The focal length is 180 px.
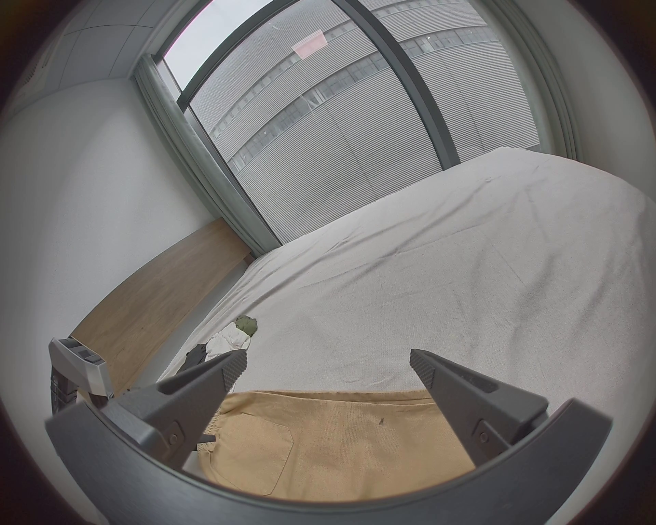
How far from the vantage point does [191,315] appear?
88.9cm

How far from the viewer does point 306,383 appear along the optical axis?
27.4 cm

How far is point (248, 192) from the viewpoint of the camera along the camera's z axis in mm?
1286

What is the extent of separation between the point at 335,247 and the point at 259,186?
0.935m

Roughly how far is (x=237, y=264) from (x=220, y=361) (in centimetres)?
142.4

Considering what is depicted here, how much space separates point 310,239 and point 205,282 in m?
0.754

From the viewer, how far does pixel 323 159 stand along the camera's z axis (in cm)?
105.8

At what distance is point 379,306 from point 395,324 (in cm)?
5.7

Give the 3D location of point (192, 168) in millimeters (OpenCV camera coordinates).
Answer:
(-1035, -729, 1051)

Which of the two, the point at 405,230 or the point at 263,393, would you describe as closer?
the point at 263,393

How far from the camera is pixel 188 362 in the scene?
1.633 ft

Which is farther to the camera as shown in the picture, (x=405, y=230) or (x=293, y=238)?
(x=293, y=238)

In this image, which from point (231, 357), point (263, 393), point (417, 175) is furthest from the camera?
point (417, 175)

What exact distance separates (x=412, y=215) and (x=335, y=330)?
461 millimetres

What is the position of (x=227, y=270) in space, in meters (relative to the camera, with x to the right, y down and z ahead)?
(-0.736, 0.045, 1.196)

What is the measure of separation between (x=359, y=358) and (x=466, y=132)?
1234mm

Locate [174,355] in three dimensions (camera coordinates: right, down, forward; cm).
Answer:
(-82.5, 49.5, 70.4)

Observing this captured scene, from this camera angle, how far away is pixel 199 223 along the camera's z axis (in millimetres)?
1173

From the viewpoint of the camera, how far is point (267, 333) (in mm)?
471

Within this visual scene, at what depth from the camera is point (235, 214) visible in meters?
1.239

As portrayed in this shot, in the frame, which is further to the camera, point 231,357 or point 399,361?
point 399,361

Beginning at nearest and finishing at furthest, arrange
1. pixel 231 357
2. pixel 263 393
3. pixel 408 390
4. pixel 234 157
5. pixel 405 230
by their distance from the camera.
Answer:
pixel 231 357
pixel 408 390
pixel 263 393
pixel 405 230
pixel 234 157

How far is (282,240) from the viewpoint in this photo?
1.437m
